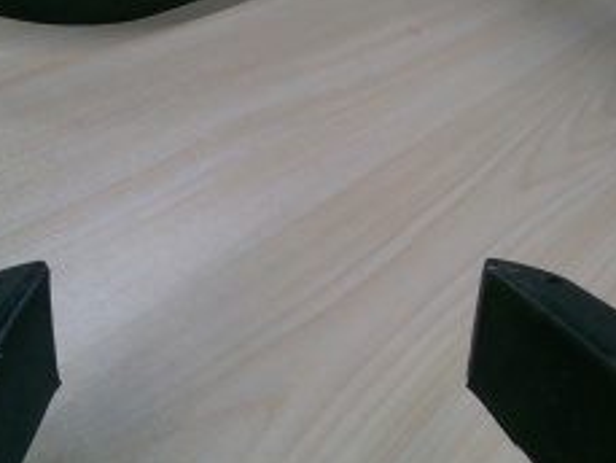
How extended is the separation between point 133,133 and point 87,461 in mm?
98

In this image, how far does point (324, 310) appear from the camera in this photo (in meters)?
0.172

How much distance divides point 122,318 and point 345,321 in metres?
0.065

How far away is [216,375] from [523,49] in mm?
227

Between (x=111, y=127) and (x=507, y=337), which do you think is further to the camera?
(x=111, y=127)

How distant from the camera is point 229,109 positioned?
0.648ft

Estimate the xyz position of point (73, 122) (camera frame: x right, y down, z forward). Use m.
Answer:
(-0.070, -0.033, 0.168)

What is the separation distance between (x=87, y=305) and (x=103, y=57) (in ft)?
0.292

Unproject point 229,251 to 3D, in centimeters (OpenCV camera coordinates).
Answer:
(-2.3, 0.6, 16.8)

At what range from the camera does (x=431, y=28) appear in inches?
10.82

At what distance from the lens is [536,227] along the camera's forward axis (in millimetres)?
231

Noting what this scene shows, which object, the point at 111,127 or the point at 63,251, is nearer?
the point at 63,251

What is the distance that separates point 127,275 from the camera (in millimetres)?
150

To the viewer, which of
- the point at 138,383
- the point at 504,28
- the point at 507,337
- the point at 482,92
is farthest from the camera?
the point at 504,28

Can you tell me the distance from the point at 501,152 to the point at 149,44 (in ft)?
0.466

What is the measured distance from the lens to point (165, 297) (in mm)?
152

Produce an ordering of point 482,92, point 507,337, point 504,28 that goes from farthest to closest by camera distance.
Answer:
1. point 504,28
2. point 482,92
3. point 507,337

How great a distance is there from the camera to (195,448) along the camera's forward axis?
0.135 m

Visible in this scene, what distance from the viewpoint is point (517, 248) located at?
0.723 ft

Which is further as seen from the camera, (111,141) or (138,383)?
(111,141)

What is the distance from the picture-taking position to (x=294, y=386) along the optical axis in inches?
6.10

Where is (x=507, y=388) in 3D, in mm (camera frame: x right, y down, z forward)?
(30, 24, 94)

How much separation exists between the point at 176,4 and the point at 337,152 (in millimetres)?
80
